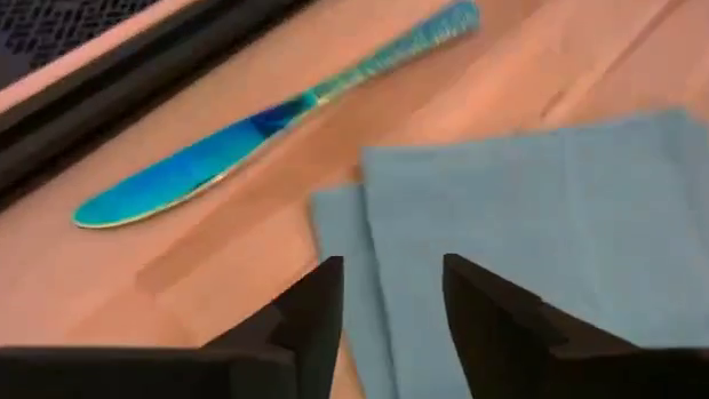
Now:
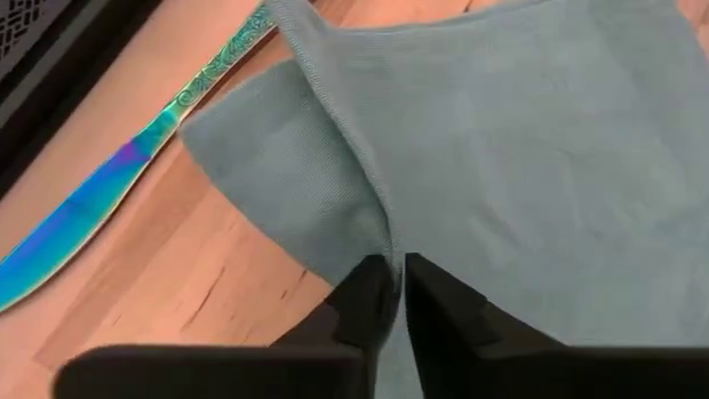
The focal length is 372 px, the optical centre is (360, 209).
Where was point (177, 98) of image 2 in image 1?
[318, 83]
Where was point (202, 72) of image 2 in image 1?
[345, 68]
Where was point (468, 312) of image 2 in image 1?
on the gripper
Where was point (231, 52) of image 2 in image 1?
[373, 59]
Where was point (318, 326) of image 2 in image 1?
on the gripper
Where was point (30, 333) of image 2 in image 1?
[132, 254]
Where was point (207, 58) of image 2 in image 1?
[351, 57]
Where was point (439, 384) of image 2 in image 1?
on the gripper
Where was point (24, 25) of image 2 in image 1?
out of view
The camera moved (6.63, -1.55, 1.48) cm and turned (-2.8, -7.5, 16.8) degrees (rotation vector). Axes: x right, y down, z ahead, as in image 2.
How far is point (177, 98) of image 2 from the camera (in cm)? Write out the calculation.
Match in image 1: (318, 83)
Lens distortion: small
With the camera's turn undone = (318, 83) rotated by (2.8, 7.5, -16.8) degrees = (329, 75)
Disparity in x = 329 - 177 = 152 px
Pixels from centre = 329 - 360 = -31 px
Depth = (focal length * move right - pixels from centre * move ahead) / disparity = (372 * 6.63 - (-31) * 1.48) / 152 = (2466.36 - (-45.88)) / 152 = 2512.24 / 152 = 16.5 cm
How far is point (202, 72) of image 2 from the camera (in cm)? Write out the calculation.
Match in image 1: (345, 68)
Lens distortion: small
With the camera's turn undone = (345, 68) rotated by (2.8, 7.5, -16.8) degrees = (350, 51)
Disparity in x = 350 - 202 = 148 px
Pixels from centre = 350 - 360 = -10 px
Depth = (focal length * move right - pixels from centre * move ahead) / disparity = (372 * 6.63 - (-10) * 1.48) / 148 = (2466.36 - (-14.8)) / 148 = 2481.16 / 148 = 16.8 cm
